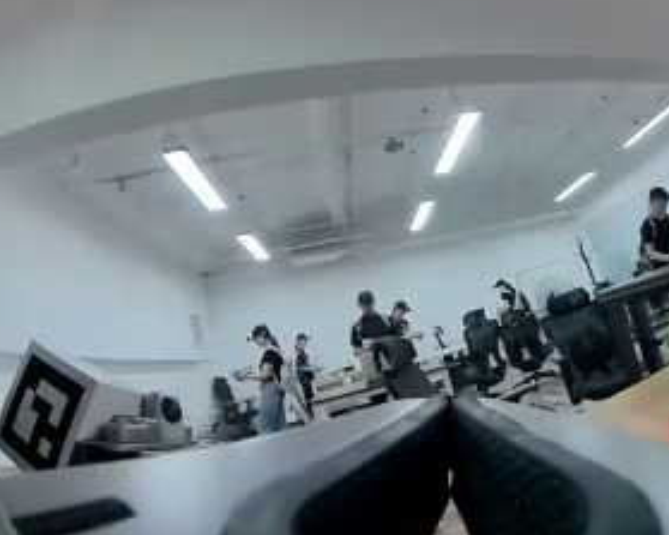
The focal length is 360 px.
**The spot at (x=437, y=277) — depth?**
5.423 m from the camera.

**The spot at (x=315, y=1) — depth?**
1.429 m from the camera.

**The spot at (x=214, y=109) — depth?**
1.507 m from the camera.

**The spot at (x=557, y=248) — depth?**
4.781 m from the camera.

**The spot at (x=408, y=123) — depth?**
3.828 m from the camera.

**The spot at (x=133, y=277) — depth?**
4.485 m from the camera.

